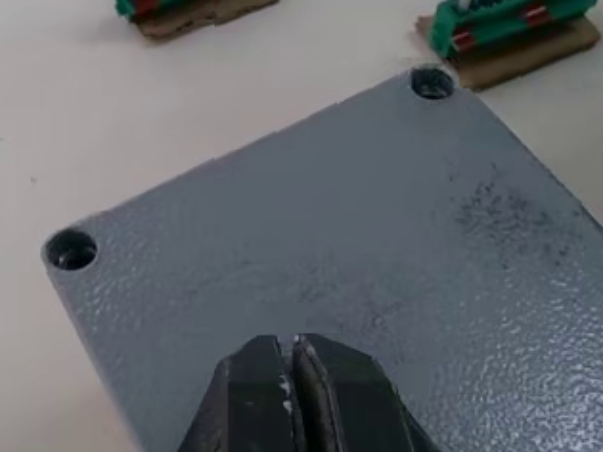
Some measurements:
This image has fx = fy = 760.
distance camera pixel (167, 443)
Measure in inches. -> 3.9 in
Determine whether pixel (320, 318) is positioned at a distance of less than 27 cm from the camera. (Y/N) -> Y
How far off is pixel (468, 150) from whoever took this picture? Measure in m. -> 0.128 m
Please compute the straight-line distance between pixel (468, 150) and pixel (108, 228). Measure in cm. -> 6.0 cm
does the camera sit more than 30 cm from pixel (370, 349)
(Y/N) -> N
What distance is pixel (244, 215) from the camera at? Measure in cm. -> 11.9 cm
